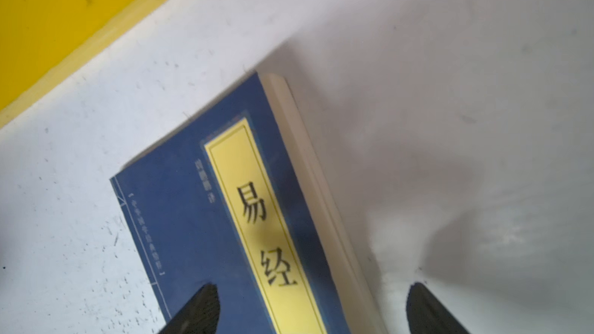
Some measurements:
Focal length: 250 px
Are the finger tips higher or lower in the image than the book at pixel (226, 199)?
lower

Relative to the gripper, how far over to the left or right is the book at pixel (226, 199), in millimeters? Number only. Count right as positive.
-39

